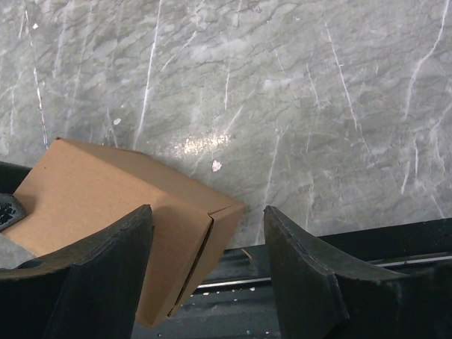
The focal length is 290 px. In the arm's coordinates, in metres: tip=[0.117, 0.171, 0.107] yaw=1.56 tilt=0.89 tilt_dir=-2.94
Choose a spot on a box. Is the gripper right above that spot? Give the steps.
Box: at (82, 186)
Where the gripper would land: (209, 213)
Error right in the image ~ -0.070 m
Error up in the image ~ 0.013 m
Image right, in the arm's axes = (cos(yaw), sin(yaw)) = (cos(1.56), sin(1.56)) = (0.011, 1.000)
Image up, in the arm's axes = (-sin(yaw), cos(yaw)) = (-1.000, 0.011)
Move = error right * image right + error up * image up = -0.070 * (0.011, 1.000) + 0.013 * (-1.000, 0.011) = (-0.014, -0.070) m
New position = tip + move = (0.117, 0.171) + (-0.014, -0.070) = (0.103, 0.101) m
Distance to move = sqrt((-0.014)**2 + (-0.070)**2) = 0.071 m
Lined up (within 0.02 m)? 0.071 >= 0.02, so no
